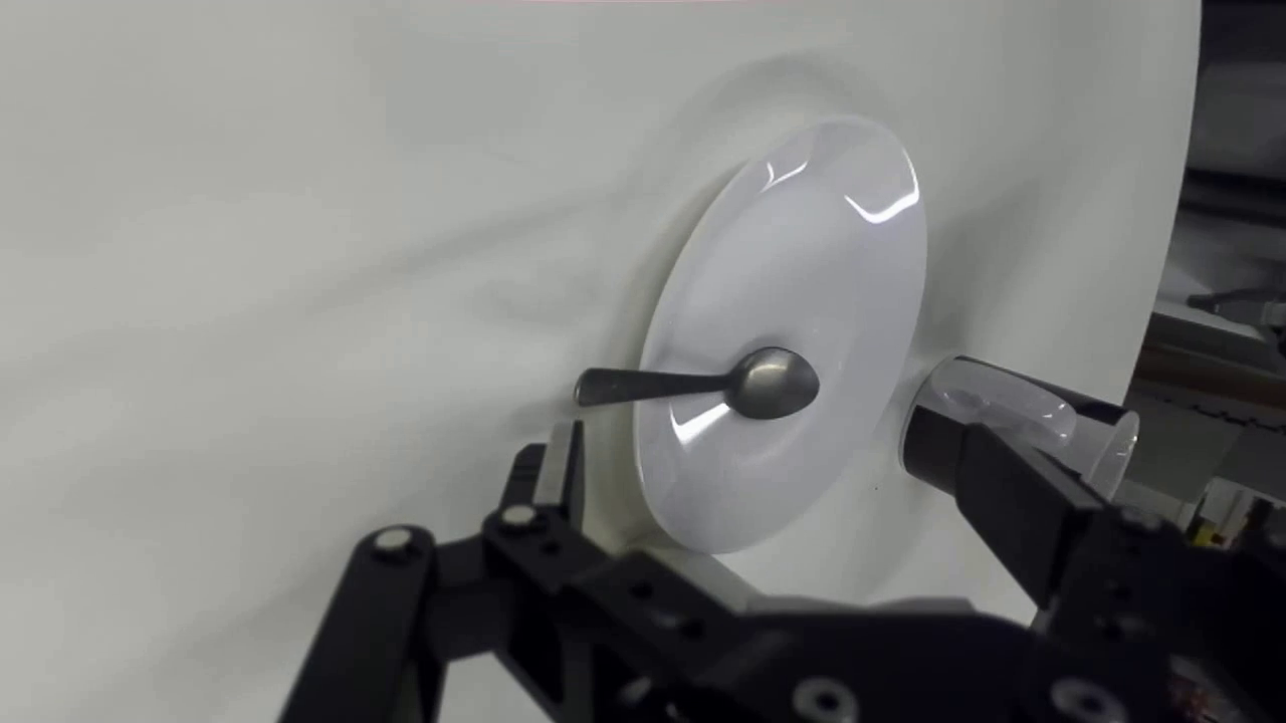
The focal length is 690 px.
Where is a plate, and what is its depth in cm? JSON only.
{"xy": [795, 267], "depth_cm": 29.0}
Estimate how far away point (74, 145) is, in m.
0.130
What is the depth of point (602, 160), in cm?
21.1
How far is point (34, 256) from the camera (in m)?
0.132
